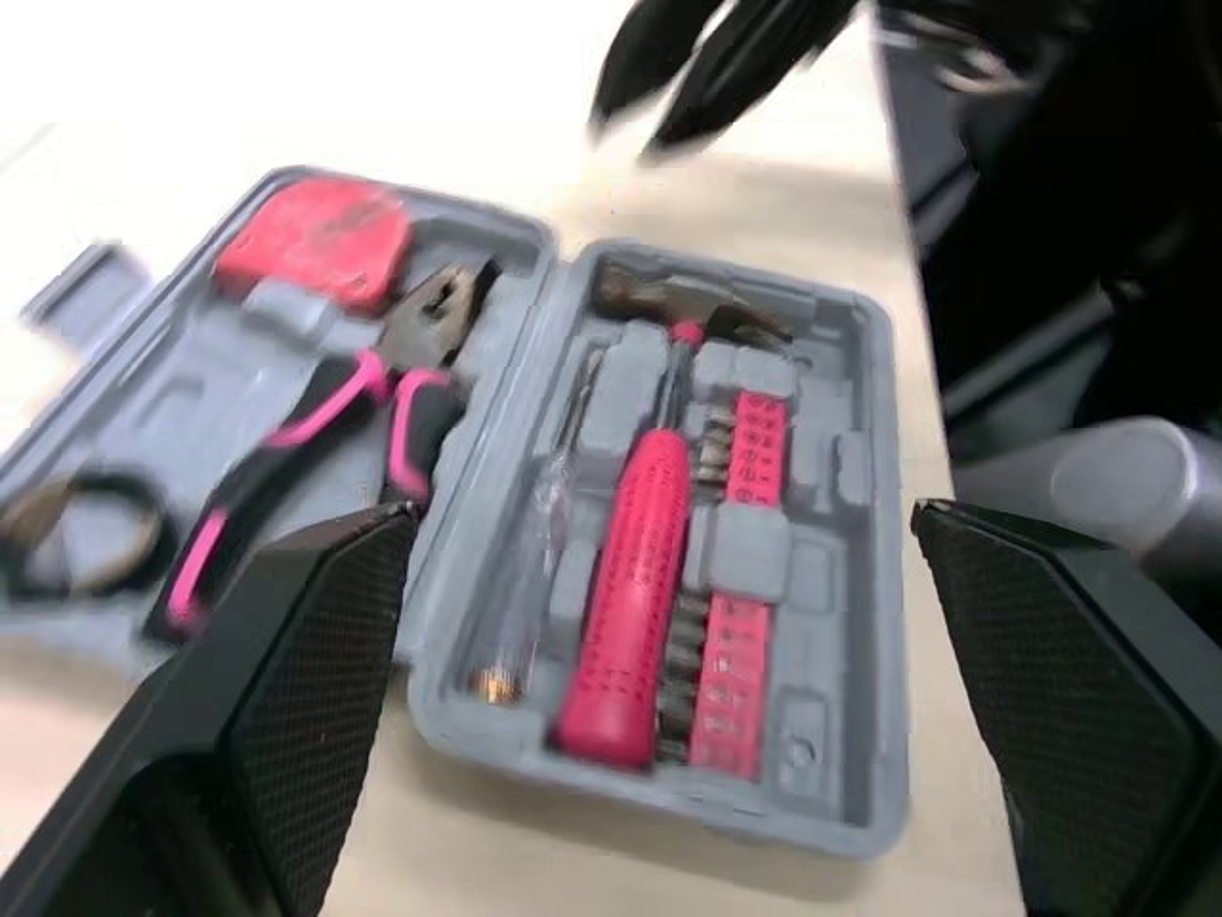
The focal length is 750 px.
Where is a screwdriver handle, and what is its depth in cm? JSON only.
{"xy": [604, 725], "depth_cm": 17.4}
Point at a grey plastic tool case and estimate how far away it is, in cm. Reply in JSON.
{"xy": [180, 354], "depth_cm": 23.7}
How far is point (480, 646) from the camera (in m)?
0.185
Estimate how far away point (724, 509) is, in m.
0.216
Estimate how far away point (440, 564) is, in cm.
19.8
